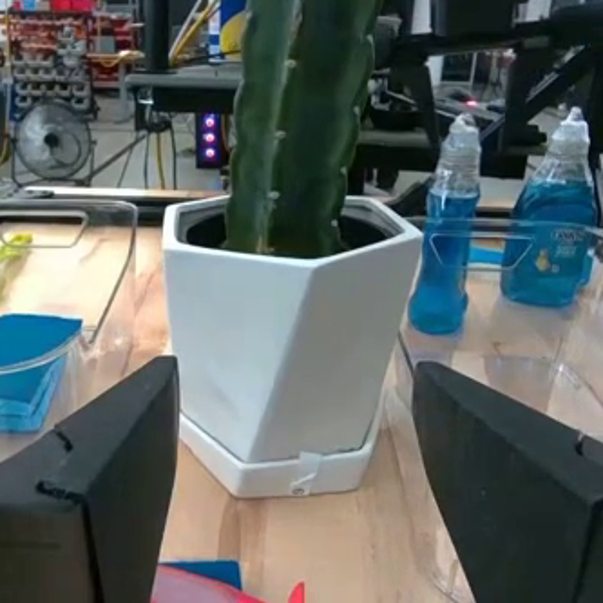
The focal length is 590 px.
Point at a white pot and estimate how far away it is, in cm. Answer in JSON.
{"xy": [283, 323], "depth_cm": 27.7}
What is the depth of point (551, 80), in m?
0.66
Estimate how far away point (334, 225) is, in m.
0.29
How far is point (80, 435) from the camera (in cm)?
7.3
